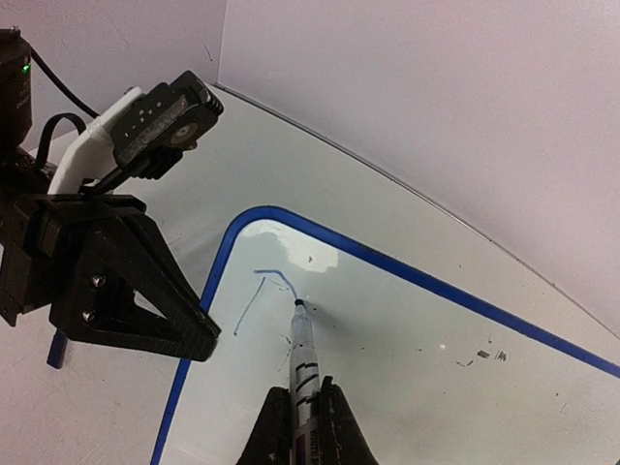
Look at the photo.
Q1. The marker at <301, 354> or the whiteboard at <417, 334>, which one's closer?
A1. marker

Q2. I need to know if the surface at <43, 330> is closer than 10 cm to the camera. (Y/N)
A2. N

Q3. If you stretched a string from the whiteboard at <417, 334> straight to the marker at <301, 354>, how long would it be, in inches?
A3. 2.1

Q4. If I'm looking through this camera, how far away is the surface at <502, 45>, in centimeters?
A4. 36.7

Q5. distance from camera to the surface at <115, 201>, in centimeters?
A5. 16.8

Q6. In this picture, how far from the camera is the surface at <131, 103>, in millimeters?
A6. 129

